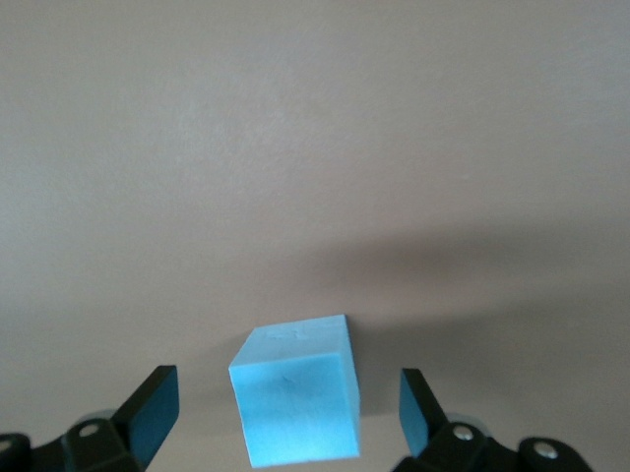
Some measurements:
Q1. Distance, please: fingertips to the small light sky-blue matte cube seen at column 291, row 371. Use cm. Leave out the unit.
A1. 2.0

